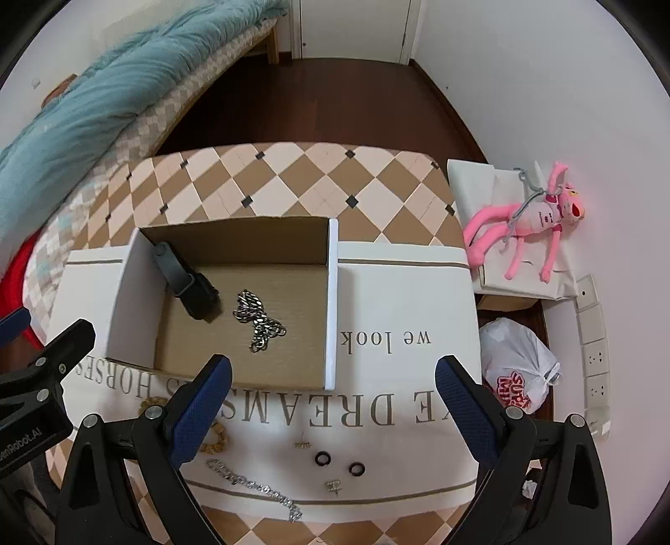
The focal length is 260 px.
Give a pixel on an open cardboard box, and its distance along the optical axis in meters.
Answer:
(333,293), 0.161 meters

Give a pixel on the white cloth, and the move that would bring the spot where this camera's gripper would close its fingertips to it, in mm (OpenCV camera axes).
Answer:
[406, 293], offset (69, -29, 112)

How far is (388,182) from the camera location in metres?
0.29

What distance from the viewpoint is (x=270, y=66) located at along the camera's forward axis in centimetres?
137.8

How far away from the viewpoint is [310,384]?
0.674 feet

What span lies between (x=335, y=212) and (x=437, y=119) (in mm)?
1320

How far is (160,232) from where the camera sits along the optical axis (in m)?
0.19

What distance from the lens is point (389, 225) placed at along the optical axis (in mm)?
270

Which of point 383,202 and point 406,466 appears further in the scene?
point 383,202

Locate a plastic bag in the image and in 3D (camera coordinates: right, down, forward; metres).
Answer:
(517, 369), at (0.449, 0.205, 0.487)

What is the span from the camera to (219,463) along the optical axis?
0.17m

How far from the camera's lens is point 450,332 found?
227 millimetres

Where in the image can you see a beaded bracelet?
(216,440)

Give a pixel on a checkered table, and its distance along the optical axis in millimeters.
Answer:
(293, 180), 292 millimeters

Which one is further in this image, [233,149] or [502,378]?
[502,378]

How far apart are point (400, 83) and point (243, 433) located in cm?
191.8

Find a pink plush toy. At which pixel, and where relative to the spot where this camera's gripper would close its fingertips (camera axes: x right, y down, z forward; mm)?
[532,217], offset (531, -216, 392)

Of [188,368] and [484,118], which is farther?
[484,118]

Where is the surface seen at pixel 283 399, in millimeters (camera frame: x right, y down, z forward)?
(-42, 96, 200)

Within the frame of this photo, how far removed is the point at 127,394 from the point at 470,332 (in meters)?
0.36

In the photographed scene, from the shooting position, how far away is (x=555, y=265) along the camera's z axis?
525 mm

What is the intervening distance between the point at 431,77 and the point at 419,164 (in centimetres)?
162.7

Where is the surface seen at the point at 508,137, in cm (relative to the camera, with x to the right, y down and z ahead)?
(66.5, -56.1, 69.1)
